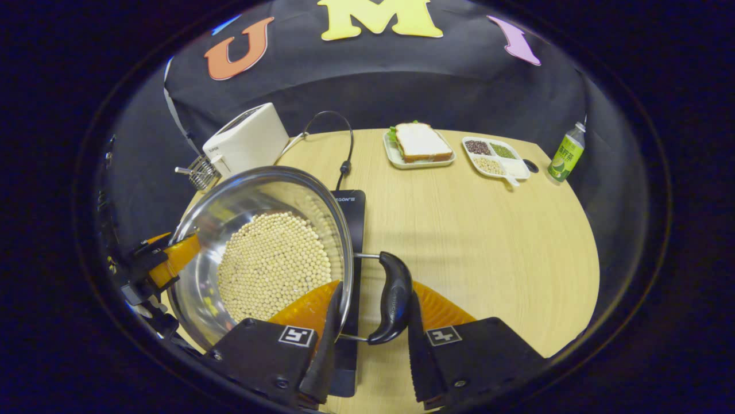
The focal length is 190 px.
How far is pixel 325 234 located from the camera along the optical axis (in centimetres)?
21.7

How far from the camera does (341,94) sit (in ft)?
1.538

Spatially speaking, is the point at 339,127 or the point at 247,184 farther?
the point at 339,127

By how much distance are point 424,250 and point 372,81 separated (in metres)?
0.545

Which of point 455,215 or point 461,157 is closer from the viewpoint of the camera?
point 455,215

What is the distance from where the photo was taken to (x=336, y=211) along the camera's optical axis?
0.541 feet

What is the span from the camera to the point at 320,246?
8.71 inches

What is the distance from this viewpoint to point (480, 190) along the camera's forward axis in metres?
0.314

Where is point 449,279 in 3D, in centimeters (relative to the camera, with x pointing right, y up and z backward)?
(11.3, -10.7, -22.4)

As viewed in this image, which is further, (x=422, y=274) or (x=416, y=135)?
(x=416, y=135)

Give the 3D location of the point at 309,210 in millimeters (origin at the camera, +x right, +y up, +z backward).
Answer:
(-77, 2, -232)

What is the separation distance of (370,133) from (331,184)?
22.9 centimetres

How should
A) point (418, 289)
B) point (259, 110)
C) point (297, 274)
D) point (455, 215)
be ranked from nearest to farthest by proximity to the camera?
point (418, 289), point (297, 274), point (455, 215), point (259, 110)

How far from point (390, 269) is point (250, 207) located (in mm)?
241

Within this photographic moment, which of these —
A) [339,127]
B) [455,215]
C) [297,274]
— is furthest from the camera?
[339,127]

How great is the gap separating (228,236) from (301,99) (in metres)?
0.521

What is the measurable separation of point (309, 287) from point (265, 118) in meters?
0.438

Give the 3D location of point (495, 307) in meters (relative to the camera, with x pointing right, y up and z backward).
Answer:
(0.176, -0.150, -0.178)

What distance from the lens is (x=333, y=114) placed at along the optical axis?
0.501 metres

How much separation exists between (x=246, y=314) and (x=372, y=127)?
64.8cm

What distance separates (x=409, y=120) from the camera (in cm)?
54.1

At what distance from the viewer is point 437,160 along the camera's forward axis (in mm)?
349

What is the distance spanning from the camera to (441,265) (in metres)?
0.240
